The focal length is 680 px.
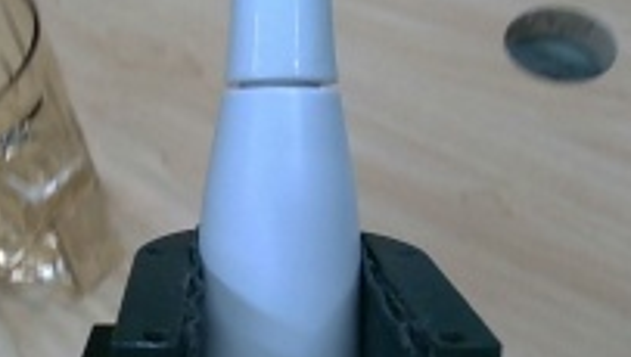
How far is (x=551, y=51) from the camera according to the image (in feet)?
1.15

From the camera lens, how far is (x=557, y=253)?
10.95 inches

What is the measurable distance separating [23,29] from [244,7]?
0.17 meters

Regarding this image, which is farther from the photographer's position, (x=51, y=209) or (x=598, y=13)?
(x=598, y=13)

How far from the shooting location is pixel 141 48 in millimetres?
344

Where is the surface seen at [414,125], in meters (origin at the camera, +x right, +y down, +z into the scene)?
(0.043, -0.023, 0.315)

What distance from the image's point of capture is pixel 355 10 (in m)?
0.36

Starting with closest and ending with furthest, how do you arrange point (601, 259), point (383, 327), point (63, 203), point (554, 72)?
1. point (383, 327)
2. point (63, 203)
3. point (601, 259)
4. point (554, 72)

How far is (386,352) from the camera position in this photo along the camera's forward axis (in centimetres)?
8.6

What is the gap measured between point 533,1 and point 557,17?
1.4cm

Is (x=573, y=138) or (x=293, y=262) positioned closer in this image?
(x=293, y=262)

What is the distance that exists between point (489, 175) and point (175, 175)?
13.5 centimetres

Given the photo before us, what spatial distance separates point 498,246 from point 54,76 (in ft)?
0.59

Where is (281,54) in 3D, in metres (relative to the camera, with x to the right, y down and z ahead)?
(-0.005, -0.016, 0.091)

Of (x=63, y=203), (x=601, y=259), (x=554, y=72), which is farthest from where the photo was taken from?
(x=554, y=72)

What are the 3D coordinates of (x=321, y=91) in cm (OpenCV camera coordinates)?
(0.0, -1.1, 9.2)

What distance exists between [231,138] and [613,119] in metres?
0.27

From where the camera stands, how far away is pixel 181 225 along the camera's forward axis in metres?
0.28

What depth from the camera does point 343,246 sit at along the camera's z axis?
0.09m

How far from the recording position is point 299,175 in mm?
89

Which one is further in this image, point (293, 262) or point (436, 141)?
point (436, 141)

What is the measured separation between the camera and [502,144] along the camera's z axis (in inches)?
12.18

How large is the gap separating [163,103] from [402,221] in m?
0.13
